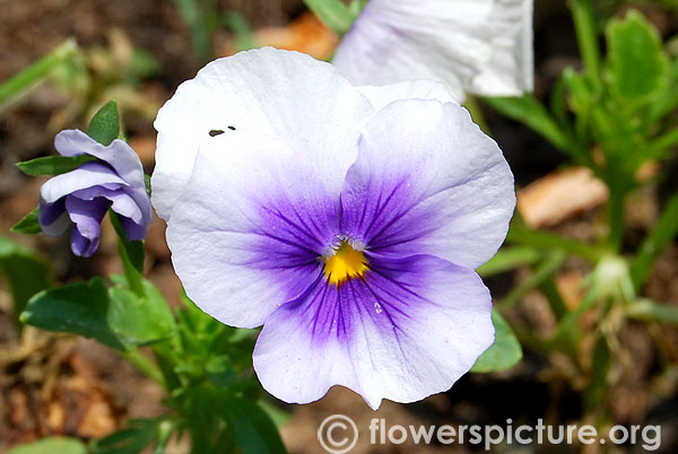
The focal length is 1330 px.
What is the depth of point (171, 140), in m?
0.20
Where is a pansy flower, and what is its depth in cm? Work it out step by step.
Pixel: (332, 221)
Endpoints: (180, 86), (478, 354)
Apparent size = √((478 − 180)² + (354 − 86)²) = 401 px
Real size ≈ 5.9 cm
Distance = focal length × real size / apparent size = 1330 × 5.9 / 401 = 19.6 cm
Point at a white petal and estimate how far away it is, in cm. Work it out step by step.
Pixel: (261, 111)
Endpoints: (159, 133), (365, 99)
Apparent size = √((365 − 159)² + (133 − 99)²) = 209 px
Real size ≈ 3.1 cm
Distance = focal length × real size / apparent size = 1330 × 3.1 / 209 = 19.7 cm
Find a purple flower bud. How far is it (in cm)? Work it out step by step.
Pixel: (95, 192)
Endpoints: (71, 249), (125, 143)
Apparent size = √((125 − 71)² + (249 − 143)²) = 119 px
Real size ≈ 1.8 cm
Distance = focal length × real size / apparent size = 1330 × 1.8 / 119 = 20.1 cm
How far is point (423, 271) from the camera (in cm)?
20.0
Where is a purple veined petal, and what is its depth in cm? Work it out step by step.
Pixel: (377, 332)
Endpoints: (255, 361), (490, 307)
Apparent size = √((490 − 255)² + (361 − 307)²) = 241 px
Real size ≈ 3.6 cm
Distance = focal length × real size / apparent size = 1330 × 3.6 / 241 = 19.9 cm
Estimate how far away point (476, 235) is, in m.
0.20
